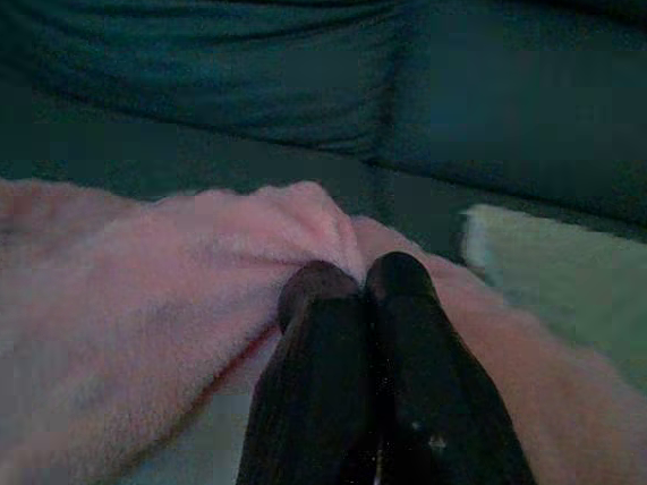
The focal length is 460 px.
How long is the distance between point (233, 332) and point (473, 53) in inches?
21.58

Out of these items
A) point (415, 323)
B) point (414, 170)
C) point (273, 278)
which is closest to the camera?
point (415, 323)

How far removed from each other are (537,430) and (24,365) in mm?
103

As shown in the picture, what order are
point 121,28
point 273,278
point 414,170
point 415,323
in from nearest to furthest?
point 415,323
point 273,278
point 121,28
point 414,170

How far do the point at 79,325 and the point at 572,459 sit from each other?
102 mm

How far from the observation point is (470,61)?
0.548 meters

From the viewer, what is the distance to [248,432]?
0.062 metres

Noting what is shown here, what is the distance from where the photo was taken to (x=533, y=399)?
0.302 feet

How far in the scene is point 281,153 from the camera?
51.7 cm

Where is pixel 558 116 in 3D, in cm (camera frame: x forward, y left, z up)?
(55.8, -28.5, 15.4)

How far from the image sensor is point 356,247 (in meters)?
0.100

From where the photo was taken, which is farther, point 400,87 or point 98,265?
point 400,87

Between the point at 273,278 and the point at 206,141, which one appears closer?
the point at 273,278

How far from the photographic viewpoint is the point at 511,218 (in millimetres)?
408

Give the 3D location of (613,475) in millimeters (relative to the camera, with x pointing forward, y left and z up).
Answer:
(82, -52, -42)

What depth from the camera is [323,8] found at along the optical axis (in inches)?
20.43

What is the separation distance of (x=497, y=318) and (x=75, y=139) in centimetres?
45.2

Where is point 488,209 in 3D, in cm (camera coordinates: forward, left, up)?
(41.4, -14.9, 3.0)

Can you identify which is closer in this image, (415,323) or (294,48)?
(415,323)

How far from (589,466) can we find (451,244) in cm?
38.6

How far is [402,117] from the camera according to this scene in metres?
0.569

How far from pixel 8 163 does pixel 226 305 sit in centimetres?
39.1

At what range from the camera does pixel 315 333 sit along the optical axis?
68 millimetres
